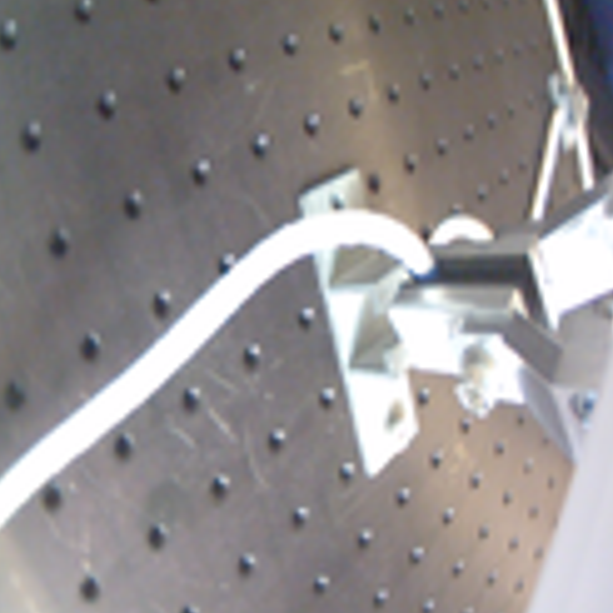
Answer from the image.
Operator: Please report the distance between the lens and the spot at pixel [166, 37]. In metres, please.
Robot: 0.16
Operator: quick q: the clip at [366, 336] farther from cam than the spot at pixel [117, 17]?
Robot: yes
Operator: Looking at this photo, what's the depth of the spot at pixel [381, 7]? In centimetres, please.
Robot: 22
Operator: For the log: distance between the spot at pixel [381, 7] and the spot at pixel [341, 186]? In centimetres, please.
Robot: 7
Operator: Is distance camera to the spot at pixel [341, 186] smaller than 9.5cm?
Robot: no
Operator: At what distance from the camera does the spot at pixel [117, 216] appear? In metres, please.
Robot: 0.15
